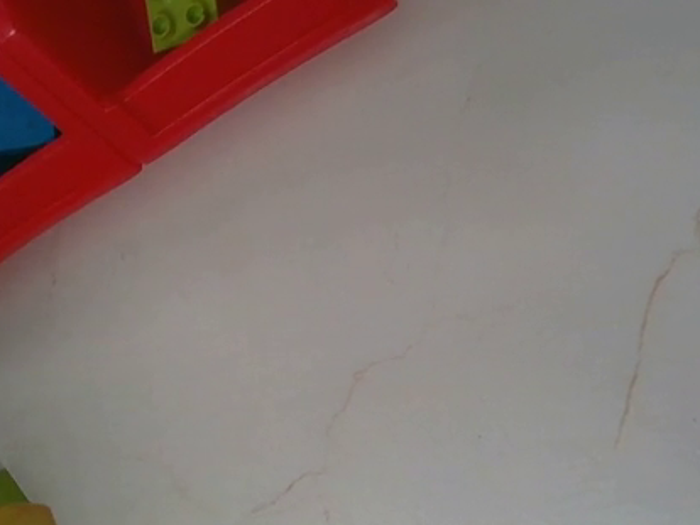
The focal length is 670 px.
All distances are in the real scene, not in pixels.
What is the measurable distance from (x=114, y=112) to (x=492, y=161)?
0.461 ft

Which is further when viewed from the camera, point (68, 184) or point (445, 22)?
point (68, 184)

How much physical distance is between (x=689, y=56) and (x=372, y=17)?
4.26 inches

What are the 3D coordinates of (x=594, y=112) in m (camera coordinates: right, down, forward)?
(0.086, -0.053, 0.234)

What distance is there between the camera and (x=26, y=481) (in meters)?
0.340

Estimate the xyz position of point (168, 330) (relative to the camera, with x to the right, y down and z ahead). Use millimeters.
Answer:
(-82, 31, 304)

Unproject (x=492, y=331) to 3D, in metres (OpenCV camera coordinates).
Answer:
(0.054, 0.026, 0.248)

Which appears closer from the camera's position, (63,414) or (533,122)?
(533,122)

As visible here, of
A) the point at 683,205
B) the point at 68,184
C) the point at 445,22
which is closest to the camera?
the point at 683,205

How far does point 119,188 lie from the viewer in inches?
12.29

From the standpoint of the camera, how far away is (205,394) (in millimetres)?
297

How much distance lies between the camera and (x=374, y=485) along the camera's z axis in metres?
0.268

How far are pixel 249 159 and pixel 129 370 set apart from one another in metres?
0.115

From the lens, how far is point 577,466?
0.779 feet

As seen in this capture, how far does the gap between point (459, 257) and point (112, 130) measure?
0.139 m

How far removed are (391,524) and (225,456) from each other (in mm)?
81

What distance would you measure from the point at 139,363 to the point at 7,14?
154 millimetres

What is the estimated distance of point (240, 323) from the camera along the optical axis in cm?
29.0

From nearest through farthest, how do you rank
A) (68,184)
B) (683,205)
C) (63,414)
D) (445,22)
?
(683,205), (445,22), (68,184), (63,414)

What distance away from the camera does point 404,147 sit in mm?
260

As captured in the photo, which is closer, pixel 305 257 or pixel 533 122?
pixel 533 122

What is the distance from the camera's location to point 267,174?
11.14 inches

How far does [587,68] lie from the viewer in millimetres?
234
